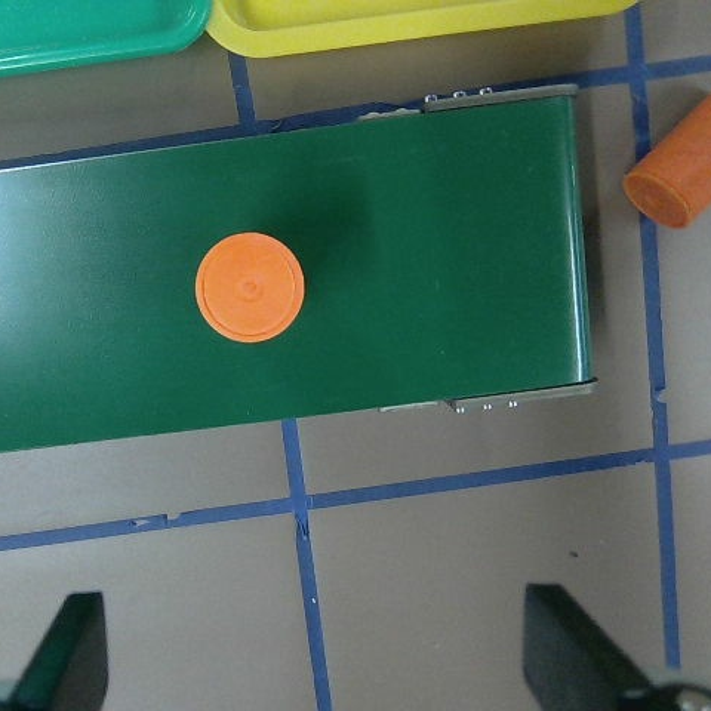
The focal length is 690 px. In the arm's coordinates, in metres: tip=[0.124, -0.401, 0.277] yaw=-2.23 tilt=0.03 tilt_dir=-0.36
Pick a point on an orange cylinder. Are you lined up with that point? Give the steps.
Orange cylinder: at (682, 177)
Going straight down, the gripper lands at: (284, 410)
Error right in the picture ~ 0.224 m
Error up in the picture ~ 0.134 m
Picture right, in the arm's axes = (cos(yaw), sin(yaw)) = (cos(-2.23), sin(-2.23)) = (-0.612, -0.790)
Picture up, in the arm's axes = (-sin(yaw), cos(yaw)) = (0.790, -0.612)
Move = error right * picture right + error up * picture up = 0.224 * (-0.612, -0.790) + 0.134 * (0.790, -0.612) = (-0.031, -0.259) m
New position = tip + move = (0.124, -0.401) + (-0.031, -0.259) = (0.093, -0.660) m
Length of the move = sqrt((-0.031)**2 + (-0.259)**2) = 0.261 m
Lined up (within 0.02 m)? 0.261 >= 0.02, so no
